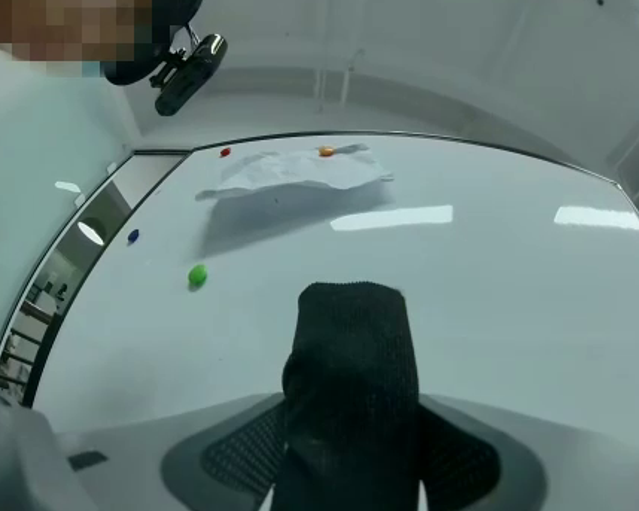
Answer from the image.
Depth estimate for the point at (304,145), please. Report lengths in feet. The depth is 1.7 ft.
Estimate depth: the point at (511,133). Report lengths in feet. Maybe 5.7 ft.
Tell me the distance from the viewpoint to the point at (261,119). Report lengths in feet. Maybe 5.5 ft.
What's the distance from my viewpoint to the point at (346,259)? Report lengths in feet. Its depth is about 0.9 ft.
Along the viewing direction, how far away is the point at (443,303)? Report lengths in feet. The camera is 0.7 ft from the point at (443,303).
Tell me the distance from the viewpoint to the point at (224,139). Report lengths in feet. It's 4.9 ft away.
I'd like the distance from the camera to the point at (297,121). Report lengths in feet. I'd estimate 5.5 ft.
